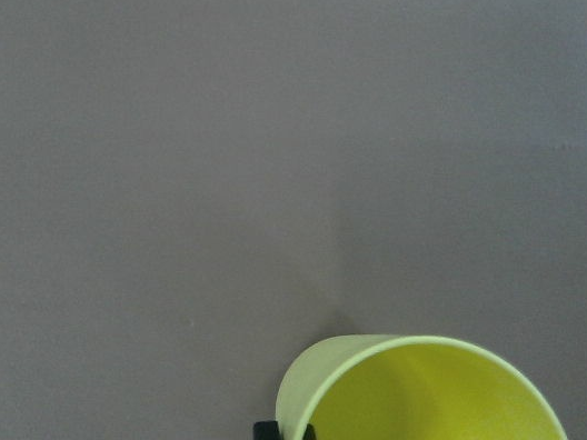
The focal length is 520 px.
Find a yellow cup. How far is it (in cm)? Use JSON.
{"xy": [381, 387], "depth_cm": 21.2}
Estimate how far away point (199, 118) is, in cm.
21.9
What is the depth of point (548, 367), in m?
0.222
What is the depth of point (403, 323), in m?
0.218
